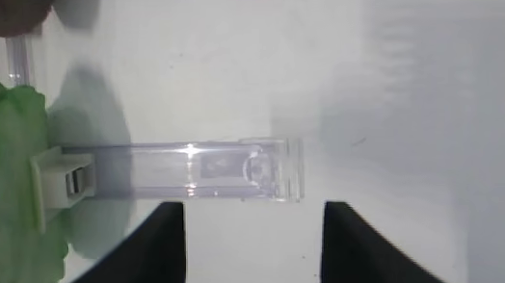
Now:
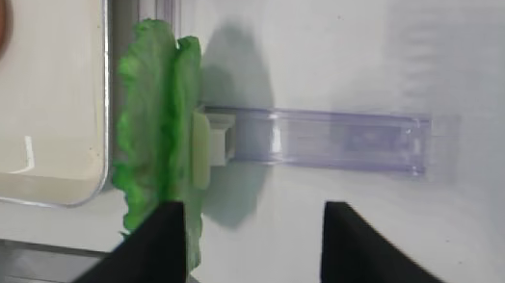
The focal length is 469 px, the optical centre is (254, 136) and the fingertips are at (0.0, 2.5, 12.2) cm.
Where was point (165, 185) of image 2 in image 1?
out of view
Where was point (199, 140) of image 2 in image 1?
[36, 184]
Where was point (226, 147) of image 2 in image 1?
[77, 187]
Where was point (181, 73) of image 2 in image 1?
out of view
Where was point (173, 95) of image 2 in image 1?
out of view
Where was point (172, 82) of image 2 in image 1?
out of view
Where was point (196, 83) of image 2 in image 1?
[32, 129]
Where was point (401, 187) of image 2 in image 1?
[259, 210]
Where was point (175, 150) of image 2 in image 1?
out of view
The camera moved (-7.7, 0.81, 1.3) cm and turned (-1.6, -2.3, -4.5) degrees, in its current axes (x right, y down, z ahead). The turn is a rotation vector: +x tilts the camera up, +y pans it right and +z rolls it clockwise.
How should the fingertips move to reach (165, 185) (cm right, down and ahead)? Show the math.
Same point in image 1: out of view, so can't triangulate
Depth ≈ 19.0 cm
Right of the camera = (x − centre x) × depth ÷ focal length = (165 − 254) × 19.0 ÷ 469 = -3.6 cm
Down from the camera = (y − centre y) × depth ÷ focal length = (185 − 136) × 19.0 ÷ 469 = 2.0 cm
Offset = (right, down, depth) − fingertips = (-3.6, 2.0, 19.0) − (0.0, 2.5, 12.2) = (-3.6, -0.5, 6.8) cm
Would the fingertips close on that exact spot? no
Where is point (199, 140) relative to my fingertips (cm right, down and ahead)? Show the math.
Same point in image 1: (36, 184)
Lens distortion: small
With the camera's turn undone = (36, 184) rotated by (1.6, 2.3, 4.5) degrees = (56, 154)
Parallax in x = 56 − 199 = -143 px
Pixels from centre = 56 − 254 = -198 px
Depth = (focal length × move right − pixels from centre × move ahead) ÷ parallax = (469 × (-7.7) − (-198) × 1.3) ÷ (-143) = (-3611.3 − (-257.4)) ÷ (-143) = -3353.9 ÷ (-143) = 23.5 cm
Right of the camera = (x − centre x) × depth ÷ focal length = (199 − 254) × 23.5 ÷ 469 = -2.8 cm
Down from the camera = (y − centre y) × depth ÷ focal length = (140 − 136) × 23.5 ÷ 469 = 0.2 cm
Offset = (right, down, depth) − fingertips = (-2.8, 0.2, 23.5) − (0.0, 2.5, 12.2) = (-2.8, -2.3, 11.3) cm
Would the fingertips close on that exact spot? no
